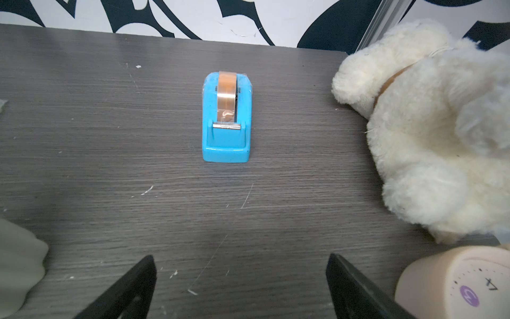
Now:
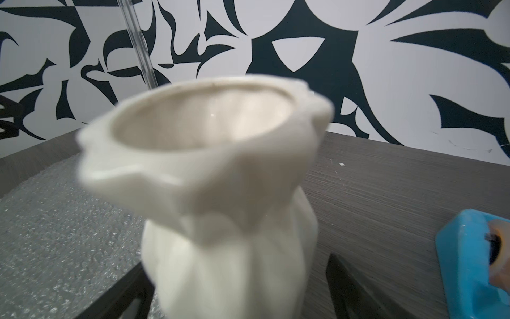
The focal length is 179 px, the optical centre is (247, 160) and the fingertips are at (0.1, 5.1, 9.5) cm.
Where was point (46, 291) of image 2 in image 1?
out of view
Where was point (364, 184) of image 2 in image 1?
[158, 81]
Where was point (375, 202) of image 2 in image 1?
[166, 93]
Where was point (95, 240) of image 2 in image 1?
out of view
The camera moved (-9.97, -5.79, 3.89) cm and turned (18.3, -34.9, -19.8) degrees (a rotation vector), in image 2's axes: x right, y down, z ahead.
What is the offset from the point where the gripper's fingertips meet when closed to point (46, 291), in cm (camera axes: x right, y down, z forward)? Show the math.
In image 1: out of view, so can't triangulate
Depth ≈ 18.5 cm
Right of the camera ≈ -20.9 cm
Down from the camera ≈ 12.7 cm
From the fingertips = (right, down, depth) − fingertips = (-20.9, 12.7, 18.5) − (0.1, 5.1, 9.5) = (-21.0, 7.6, 9.0) cm
Between the fingers? no
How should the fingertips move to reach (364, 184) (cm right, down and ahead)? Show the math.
In image 1: (158, 81)
Lens distortion: small
With the camera's turn undone = (158, 81) rotated by (-18.3, 34.9, 19.8) degrees = (293, 142)
Disparity in x = 293 − 364 = -71 px
Pixels from centre = 293 − 247 = 46 px
Depth = (focal length × move right − pixels from centre × move ahead) / disparity = (179 × (-9.97) − 46 × 3.89) / (-71) = (-1784.63 − 178.94) / (-71) = -1963.57 / (-71) = 27.7 cm
Right of the camera ≈ 18.2 cm
Down from the camera ≈ 3.5 cm
From the fingertips = (right, down, depth) − fingertips = (18.2, 3.5, 27.7) − (0.1, 5.1, 9.5) = (18.1, -1.6, 18.2) cm
Between the fingers? no
